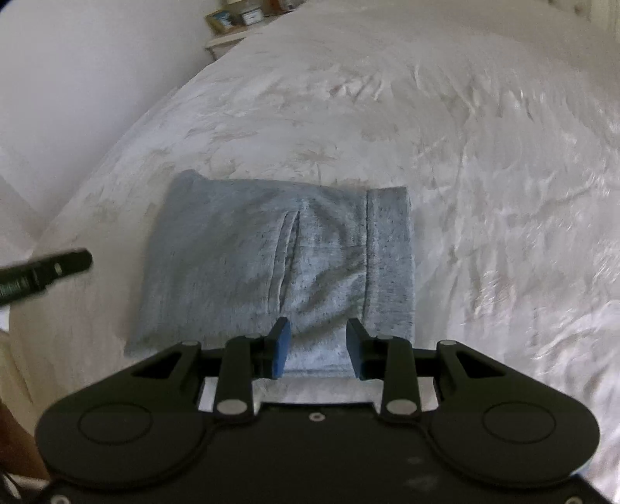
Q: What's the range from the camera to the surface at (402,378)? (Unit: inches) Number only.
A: 2.9
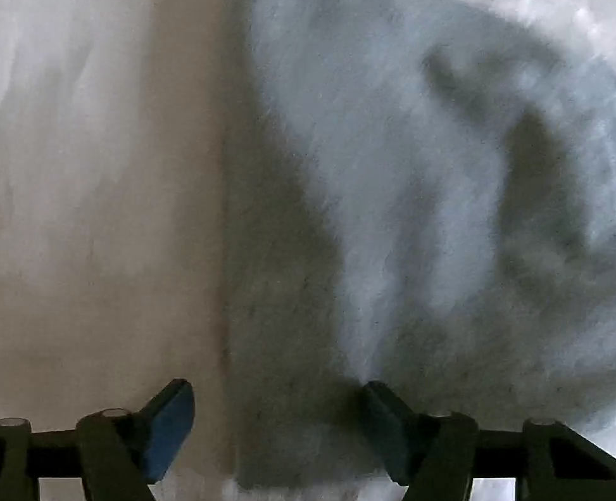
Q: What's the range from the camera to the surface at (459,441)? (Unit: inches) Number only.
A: 3.4
